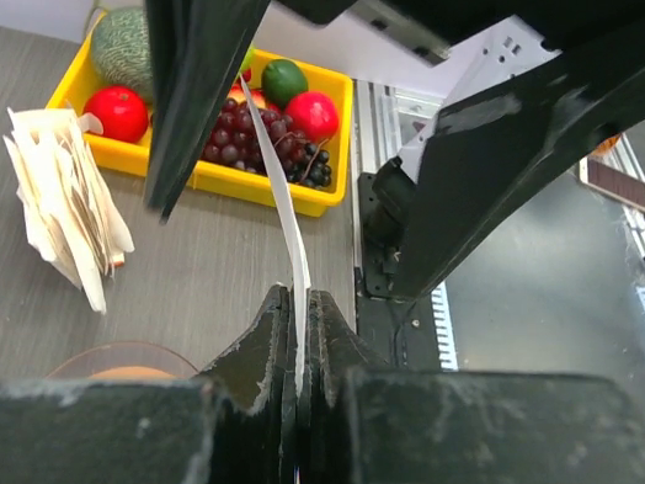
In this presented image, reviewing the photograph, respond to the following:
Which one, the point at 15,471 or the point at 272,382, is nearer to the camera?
the point at 15,471

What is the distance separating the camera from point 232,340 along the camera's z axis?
1.770 feet

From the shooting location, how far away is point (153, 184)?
124mm

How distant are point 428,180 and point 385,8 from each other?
61mm

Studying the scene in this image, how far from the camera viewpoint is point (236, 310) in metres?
0.559

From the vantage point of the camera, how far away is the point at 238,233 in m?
0.613

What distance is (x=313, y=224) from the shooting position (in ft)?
2.148

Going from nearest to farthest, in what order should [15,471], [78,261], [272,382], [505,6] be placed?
[15,471]
[272,382]
[505,6]
[78,261]

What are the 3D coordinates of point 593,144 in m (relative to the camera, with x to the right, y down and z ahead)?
(0.081, -0.029, 0.145)

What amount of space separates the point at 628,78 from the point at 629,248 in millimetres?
808

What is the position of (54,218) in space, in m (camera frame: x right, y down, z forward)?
(-0.247, -0.022, 0.437)

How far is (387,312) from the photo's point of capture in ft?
2.012

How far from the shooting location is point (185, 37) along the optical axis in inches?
4.81

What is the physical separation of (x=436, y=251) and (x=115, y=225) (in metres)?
0.408

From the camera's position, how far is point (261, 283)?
57.8cm

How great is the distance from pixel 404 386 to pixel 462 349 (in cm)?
62.1

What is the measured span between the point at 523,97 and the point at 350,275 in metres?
0.487

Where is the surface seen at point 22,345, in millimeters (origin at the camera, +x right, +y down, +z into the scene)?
(-302, 104, 476)

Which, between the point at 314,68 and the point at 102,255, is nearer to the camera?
the point at 102,255

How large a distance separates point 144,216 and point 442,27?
49.7cm

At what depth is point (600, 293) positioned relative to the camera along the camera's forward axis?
2.413ft

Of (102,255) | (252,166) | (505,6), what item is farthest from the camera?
(252,166)
